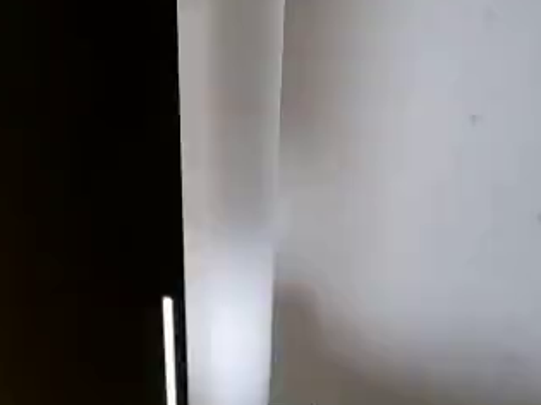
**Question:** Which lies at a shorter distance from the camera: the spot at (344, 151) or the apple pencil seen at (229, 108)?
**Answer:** The apple pencil seen at (229, 108)

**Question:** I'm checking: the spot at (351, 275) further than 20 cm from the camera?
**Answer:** Nope

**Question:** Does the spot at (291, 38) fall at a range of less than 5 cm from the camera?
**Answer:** Nope

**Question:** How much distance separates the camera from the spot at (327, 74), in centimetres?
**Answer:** 11.4 cm

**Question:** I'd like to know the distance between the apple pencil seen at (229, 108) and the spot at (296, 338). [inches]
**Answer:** 3.3 in

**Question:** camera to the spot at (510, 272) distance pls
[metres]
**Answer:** 0.116 m

